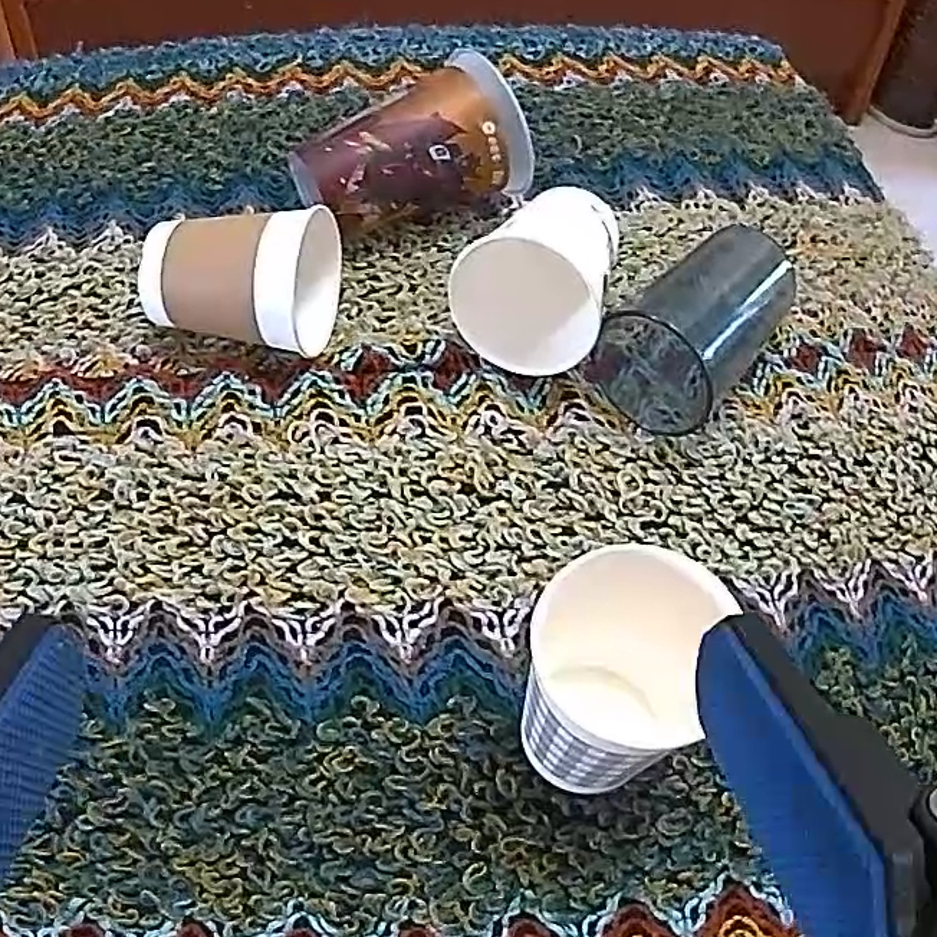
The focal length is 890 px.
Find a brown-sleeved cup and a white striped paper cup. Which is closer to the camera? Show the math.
Brown-sleeved cup: pixel (246, 275), depth ~ 39.3 cm
White striped paper cup: pixel (621, 618), depth ~ 31.1 cm
Depths: 31.1 < 39.3
Answer: white striped paper cup
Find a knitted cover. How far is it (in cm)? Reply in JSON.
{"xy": [302, 923], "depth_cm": 28.2}
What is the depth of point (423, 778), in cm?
31.4
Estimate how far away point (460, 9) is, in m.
1.454
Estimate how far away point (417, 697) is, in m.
0.338
